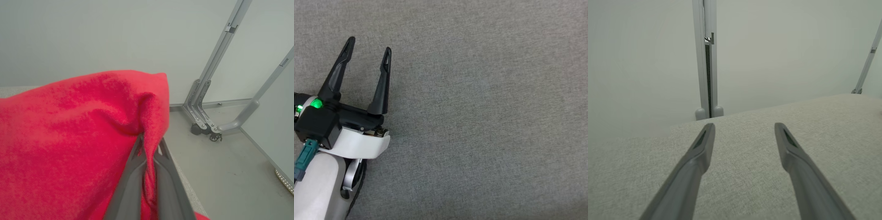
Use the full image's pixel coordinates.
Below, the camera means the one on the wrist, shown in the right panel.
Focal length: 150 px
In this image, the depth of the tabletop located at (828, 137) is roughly 215 millimeters.
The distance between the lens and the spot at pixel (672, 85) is 531 millimeters.
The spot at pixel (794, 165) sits 69 millimeters from the camera.
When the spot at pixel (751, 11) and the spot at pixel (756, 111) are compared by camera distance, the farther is the spot at pixel (751, 11).
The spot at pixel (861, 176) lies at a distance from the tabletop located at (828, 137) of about 75 millimeters.
